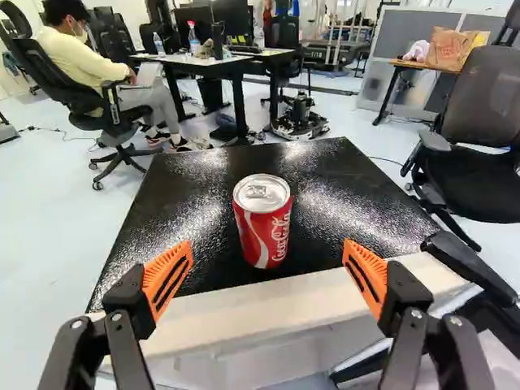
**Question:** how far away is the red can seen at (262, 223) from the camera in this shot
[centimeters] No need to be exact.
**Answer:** 17 centimeters

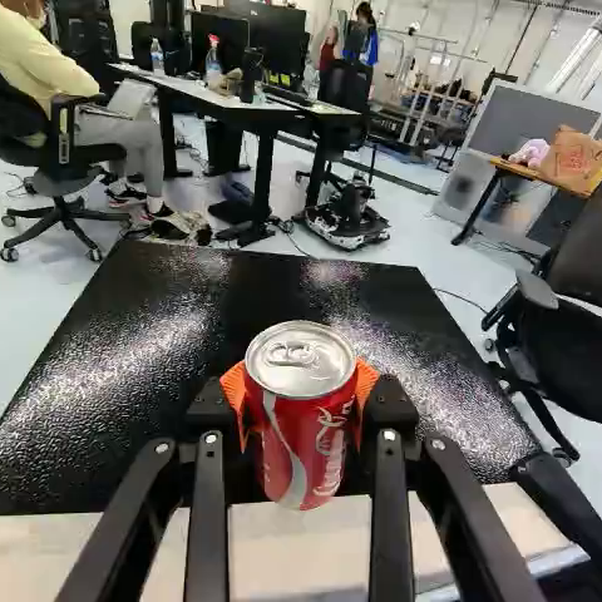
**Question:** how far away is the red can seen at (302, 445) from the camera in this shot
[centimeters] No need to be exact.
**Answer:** 14 centimeters

